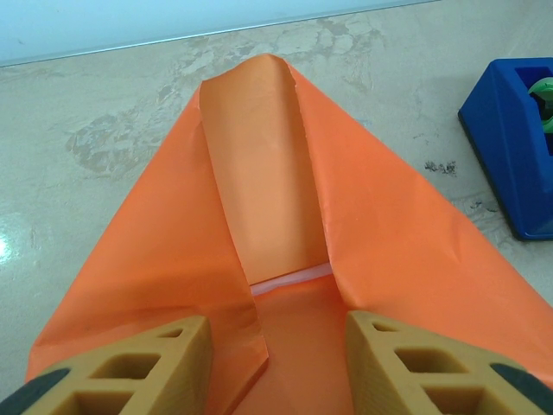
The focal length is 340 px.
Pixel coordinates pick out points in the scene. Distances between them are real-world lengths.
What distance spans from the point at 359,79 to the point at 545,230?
0.234 metres

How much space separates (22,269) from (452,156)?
387mm

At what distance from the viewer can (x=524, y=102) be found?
26.7 centimetres

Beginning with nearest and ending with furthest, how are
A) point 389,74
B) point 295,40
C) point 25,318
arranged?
point 25,318
point 389,74
point 295,40

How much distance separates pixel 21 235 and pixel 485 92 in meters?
0.423

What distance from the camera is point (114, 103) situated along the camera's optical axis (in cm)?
35.8

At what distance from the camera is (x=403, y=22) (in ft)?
1.459

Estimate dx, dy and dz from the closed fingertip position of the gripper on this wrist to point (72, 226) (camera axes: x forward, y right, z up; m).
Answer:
(0.186, -0.169, 0.016)

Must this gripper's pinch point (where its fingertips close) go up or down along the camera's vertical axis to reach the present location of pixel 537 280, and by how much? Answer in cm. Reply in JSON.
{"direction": "down", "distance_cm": 2.4}

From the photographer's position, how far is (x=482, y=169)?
316mm

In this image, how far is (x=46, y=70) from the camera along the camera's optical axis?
0.386 meters

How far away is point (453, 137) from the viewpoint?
1.105ft

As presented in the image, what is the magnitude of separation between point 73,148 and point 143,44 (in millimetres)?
175

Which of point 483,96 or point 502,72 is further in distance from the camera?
point 483,96

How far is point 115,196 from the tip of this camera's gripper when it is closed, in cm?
25.0

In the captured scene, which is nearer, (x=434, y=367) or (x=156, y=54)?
(x=434, y=367)

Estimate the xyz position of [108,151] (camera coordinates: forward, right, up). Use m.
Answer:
(0.323, -0.159, 0.052)

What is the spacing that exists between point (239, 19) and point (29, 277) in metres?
0.422

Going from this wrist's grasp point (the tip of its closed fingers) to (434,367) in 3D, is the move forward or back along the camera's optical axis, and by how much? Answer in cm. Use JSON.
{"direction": "back", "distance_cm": 2.2}

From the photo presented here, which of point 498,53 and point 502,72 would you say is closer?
point 502,72

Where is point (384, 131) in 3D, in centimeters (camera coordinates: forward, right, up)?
(34.0, 11.2, 7.4)

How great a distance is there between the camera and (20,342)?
0.232 meters

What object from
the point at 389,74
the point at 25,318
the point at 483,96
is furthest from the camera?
the point at 389,74

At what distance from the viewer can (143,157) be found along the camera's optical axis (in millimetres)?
320

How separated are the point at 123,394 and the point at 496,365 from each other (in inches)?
2.71

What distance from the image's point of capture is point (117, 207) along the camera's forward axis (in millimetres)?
291

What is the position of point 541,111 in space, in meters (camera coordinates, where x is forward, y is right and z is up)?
(0.266, 0.215, 0.075)
